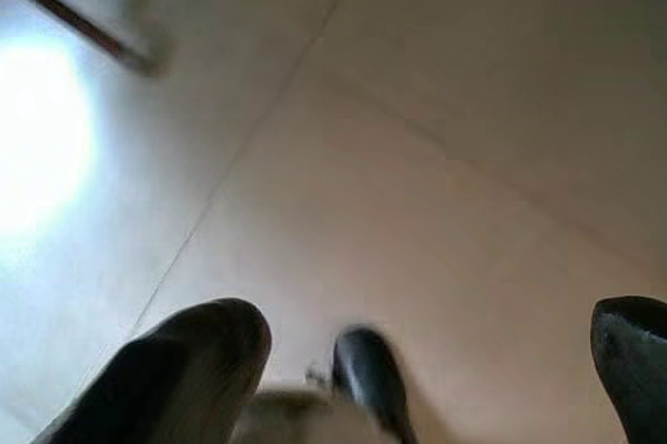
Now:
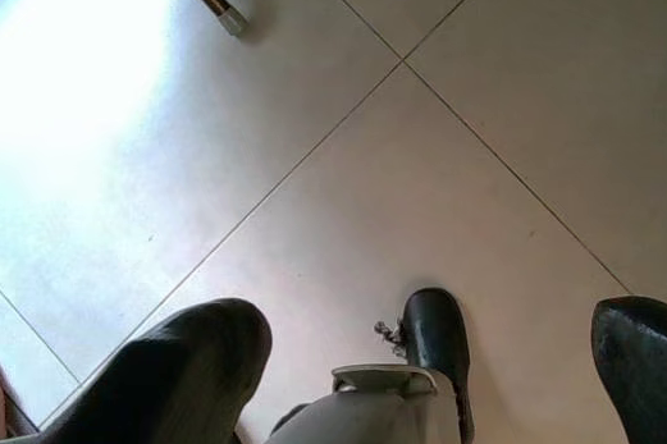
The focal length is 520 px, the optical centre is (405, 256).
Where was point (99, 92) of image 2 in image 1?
[21, 157]
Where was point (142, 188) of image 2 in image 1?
[82, 238]
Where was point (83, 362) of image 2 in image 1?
hidden
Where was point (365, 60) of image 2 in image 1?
[265, 68]
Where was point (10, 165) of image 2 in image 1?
out of view
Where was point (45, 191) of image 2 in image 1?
out of view
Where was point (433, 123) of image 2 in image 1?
[341, 111]
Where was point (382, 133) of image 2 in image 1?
[296, 132]
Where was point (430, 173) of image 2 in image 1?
[349, 158]
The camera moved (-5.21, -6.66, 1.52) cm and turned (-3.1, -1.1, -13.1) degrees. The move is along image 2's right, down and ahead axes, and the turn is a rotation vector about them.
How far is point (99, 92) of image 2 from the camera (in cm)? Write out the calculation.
Same point in image 1: (21, 157)
Lens distortion: small
Without the rotation = (21, 157) rotated by (3.1, 1.1, 13.1) degrees = (66, 45)
Disparity in y = 45 − 92 = -47 px
Pixels from centre = 45 − 256 = -211 px
Depth = (focal length × move down − pixels from centre × move ahead) / disparity = (520 × (-6.66) − (-211) × 1.52) / (-47) = (-3463.2 − (-320.72)) / (-47) = -3142.48 / (-47) = 66.9 cm
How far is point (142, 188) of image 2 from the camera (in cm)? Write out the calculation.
Same point in image 1: (82, 238)
Lens distortion: small
Without the rotation = (82, 238) rotated by (3.1, 1.1, 13.1) degrees = (109, 139)
Disparity in y = 139 − 188 = -49 px
Pixels from centre = 139 − 256 = -117 px
Depth = (focal length × move down − pixels from centre × move ahead) / disparity = (520 × (-6.66) − (-117) × 1.52) / (-49) = (-3463.2 − (-177.84)) / (-49) = -3285.36 / (-49) = 67.0 cm
